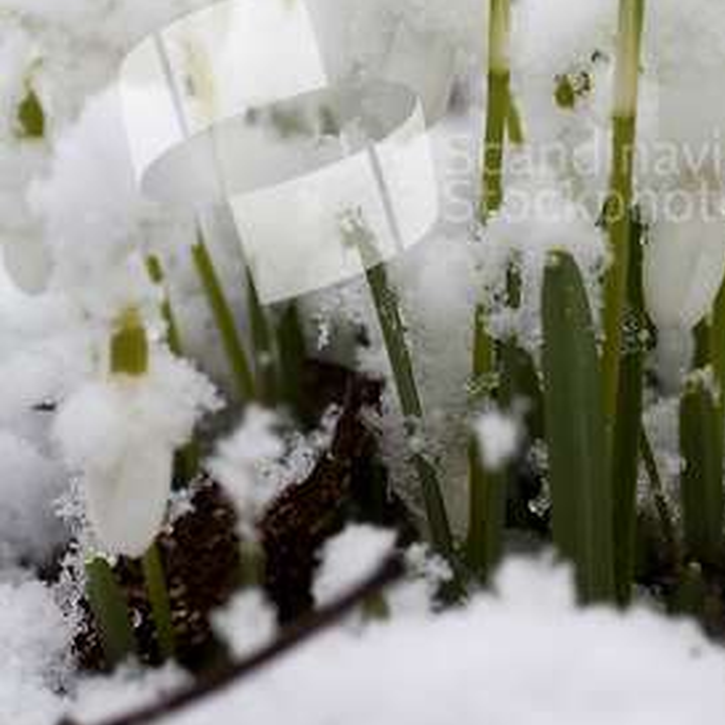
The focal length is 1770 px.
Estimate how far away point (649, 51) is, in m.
0.109
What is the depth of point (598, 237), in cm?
11.3
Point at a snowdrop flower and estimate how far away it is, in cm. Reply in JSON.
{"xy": [702, 150], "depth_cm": 11.0}
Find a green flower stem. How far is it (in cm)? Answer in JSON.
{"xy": [492, 126], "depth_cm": 11.6}
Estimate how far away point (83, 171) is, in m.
0.098
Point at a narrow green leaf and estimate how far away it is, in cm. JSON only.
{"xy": [628, 426], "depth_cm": 12.0}
